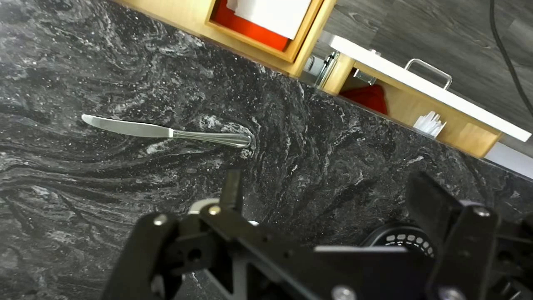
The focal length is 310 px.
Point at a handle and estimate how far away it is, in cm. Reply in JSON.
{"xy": [237, 140], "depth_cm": 45.1}
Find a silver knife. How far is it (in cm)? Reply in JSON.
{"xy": [132, 128], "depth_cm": 42.1}
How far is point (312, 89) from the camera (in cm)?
43.5
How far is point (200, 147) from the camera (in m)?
0.453
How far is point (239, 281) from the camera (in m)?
0.098
